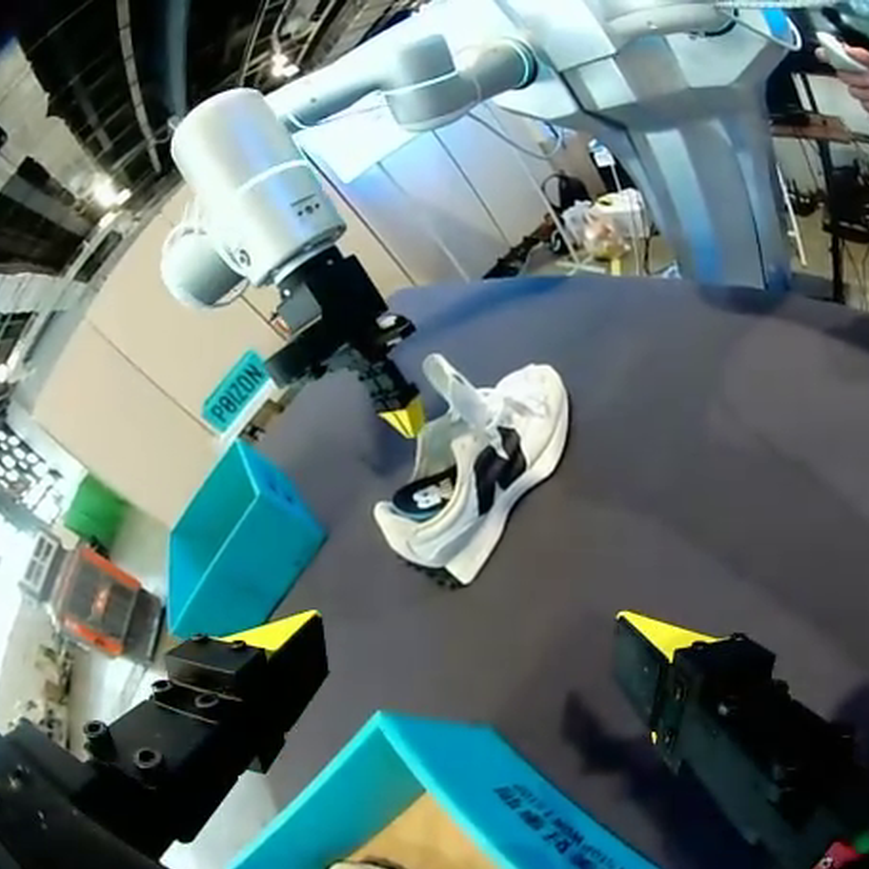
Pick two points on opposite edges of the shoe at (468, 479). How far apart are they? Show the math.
Physical size ~ 21.7 cm
Edge pixels: (438, 568), (503, 378)
Apparent size = sqrt((503 - 438)**2 + (568 - 378)**2) = 201 px
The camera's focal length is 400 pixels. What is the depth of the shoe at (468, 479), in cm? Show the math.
Depth = focal length * physical size / apparent size = 400 * 21.7 / 201 = 43.2 cm
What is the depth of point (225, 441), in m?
1.71
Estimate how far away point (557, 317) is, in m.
0.64
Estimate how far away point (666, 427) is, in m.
0.40
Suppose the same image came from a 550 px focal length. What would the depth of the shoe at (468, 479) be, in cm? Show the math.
Depth = focal length * physical size / apparent size = 550 * 21.7 / 201 = 59.4 cm
